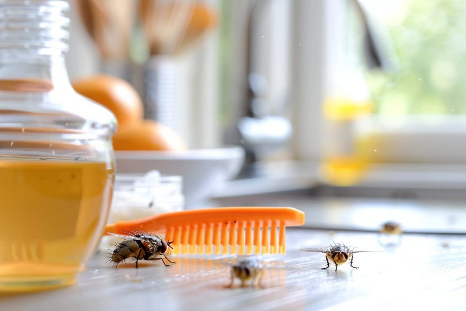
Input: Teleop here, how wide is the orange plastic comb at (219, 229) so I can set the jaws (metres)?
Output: Roughly 0.028 metres
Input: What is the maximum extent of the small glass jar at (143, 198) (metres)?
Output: Roughly 0.073 metres
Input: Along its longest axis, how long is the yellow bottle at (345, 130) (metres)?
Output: Roughly 0.188 metres
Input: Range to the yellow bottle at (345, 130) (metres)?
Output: Roughly 1.539 metres
